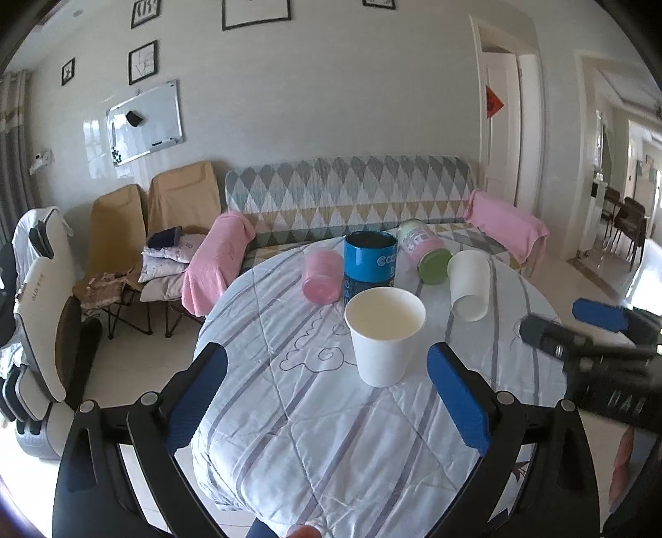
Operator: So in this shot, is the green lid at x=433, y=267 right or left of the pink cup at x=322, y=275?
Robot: Right
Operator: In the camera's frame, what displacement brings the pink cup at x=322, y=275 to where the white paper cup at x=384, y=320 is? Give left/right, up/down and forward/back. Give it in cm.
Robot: 5.5 cm to the right, 3.8 cm down, 12.6 cm back
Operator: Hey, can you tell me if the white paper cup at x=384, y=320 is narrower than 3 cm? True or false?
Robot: False
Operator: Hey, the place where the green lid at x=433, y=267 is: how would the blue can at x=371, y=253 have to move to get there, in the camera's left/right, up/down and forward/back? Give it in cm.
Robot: 11.6 cm to the right, 1.4 cm down, 9.4 cm forward
